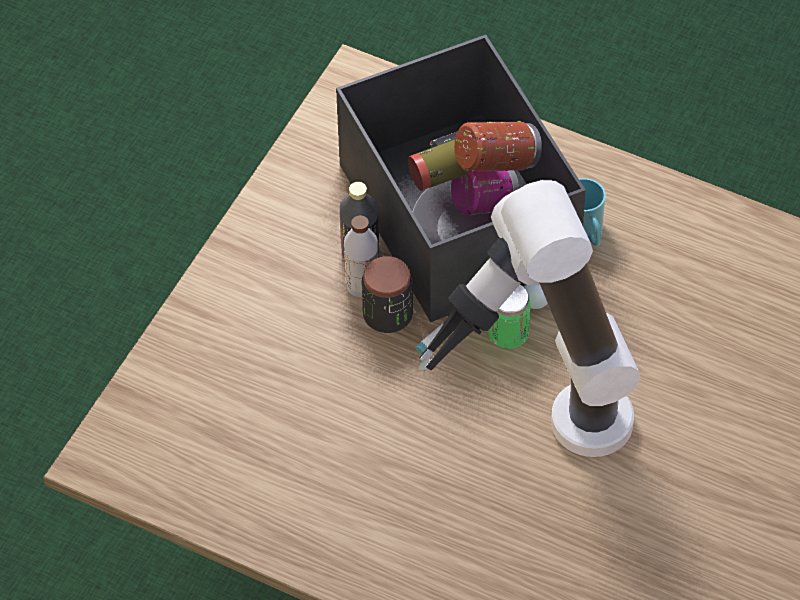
- What's the range from the camera to pixel [454, 72]?
- 16.1 ft
- Give me the depth of pixel [93, 180].
- 19.8 ft
- What is the depth value of the jar at pixel [387, 294]?
- 15.3 ft
- Give me the range from the camera to pixel [288, 14].
- 20.7 ft
- Tell me the distance from the camera to the bottle at pixel [358, 253].
- 15.4 ft
